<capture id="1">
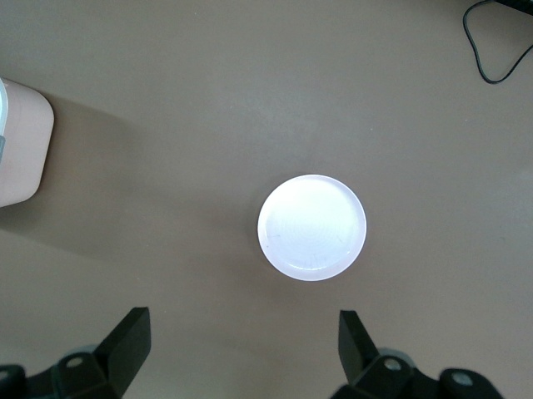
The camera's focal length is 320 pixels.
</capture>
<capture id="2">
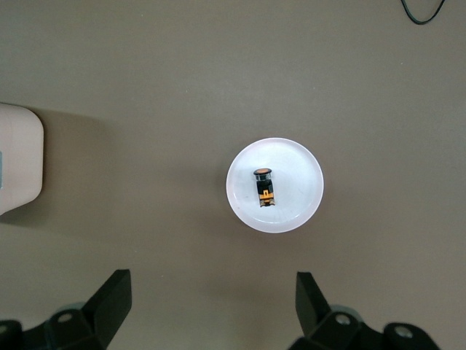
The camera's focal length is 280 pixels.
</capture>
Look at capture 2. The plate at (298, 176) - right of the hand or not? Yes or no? yes
